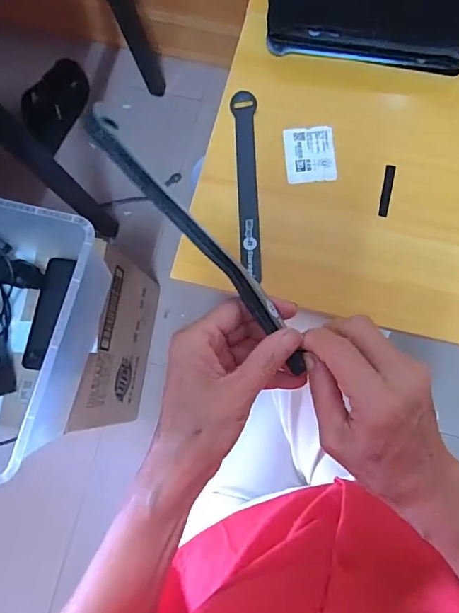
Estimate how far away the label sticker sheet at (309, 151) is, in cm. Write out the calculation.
Opposite edges: (307, 127), (312, 183)
Physical span ≈ 5.5 cm
Span in the image = √((312 - 307)² + (183 - 127)²) = 56 px
Focal length ≈ 440 px
Depth = focal length × physical span / span in the image = 440 × 5.5 / 56 = 43.2 cm
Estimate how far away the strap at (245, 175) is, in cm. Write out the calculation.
Opposite edges: (243, 91), (248, 270)
Physical span ≈ 17.6 cm
Span in the image = √((248 - 243)² + (270 - 91)²) = 179 px
Depth = focal length × physical span / span in the image = 440 × 17.6 / 179 = 43.3 cm
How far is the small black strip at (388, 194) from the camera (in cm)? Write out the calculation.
Opposite edges: (391, 165), (382, 217)
Physical span ≈ 5.2 cm
Span in the image = √((391 - 382)² + (217 - 165)²) = 53 px
Depth = focal length × physical span / span in the image = 440 × 5.2 / 53 = 43.2 cm
